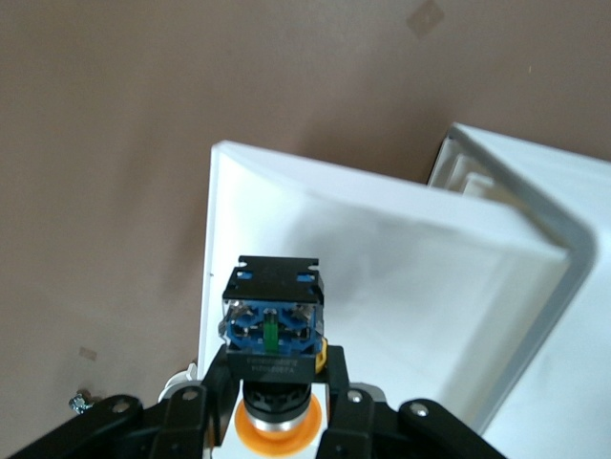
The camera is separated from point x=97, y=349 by 617 mm.
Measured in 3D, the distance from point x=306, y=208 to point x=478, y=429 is 177 mm.
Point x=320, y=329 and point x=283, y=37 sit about 341 mm from each other.
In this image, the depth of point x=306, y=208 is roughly 220 mm.
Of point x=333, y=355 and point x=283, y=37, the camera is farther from point x=283, y=37.
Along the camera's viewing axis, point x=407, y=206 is 197 mm out.
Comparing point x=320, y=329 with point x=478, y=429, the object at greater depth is point x=478, y=429.
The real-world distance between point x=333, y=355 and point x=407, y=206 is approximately 92 mm.
